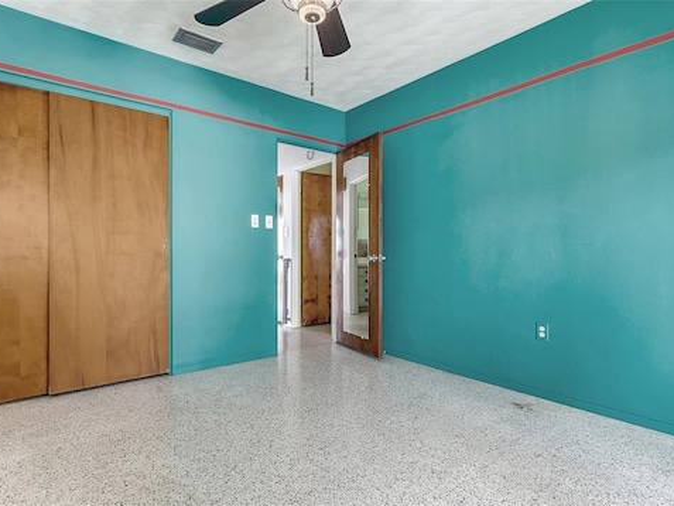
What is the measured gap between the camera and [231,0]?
2010mm

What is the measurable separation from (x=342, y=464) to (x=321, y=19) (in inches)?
87.7

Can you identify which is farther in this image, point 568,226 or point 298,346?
point 298,346

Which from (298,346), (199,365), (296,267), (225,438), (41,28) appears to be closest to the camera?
(225,438)

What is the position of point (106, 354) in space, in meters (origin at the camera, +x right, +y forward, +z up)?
(-1.83, 3.06, -0.80)

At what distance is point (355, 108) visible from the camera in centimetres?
455

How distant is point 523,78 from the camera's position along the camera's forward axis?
122 inches

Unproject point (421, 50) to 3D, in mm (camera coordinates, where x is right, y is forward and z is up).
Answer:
(687, 3285, 1662)

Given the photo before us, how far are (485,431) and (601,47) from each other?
8.50 ft

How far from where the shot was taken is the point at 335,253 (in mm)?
4598

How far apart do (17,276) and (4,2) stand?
6.07 ft

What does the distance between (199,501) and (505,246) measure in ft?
8.96

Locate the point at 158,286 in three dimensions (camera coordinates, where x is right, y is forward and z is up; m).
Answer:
(-1.53, 3.32, -0.28)

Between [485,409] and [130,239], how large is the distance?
298cm

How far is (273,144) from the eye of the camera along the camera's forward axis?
4.01 metres

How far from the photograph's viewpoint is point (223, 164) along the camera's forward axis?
3679mm

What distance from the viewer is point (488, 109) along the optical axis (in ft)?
10.9

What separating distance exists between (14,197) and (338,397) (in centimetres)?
272

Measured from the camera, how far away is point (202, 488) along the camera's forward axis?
1761mm

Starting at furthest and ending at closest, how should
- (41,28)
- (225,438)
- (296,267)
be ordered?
(296,267) → (41,28) → (225,438)

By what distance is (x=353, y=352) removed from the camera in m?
4.21

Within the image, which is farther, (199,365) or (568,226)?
(199,365)

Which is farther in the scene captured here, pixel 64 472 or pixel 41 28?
pixel 41 28
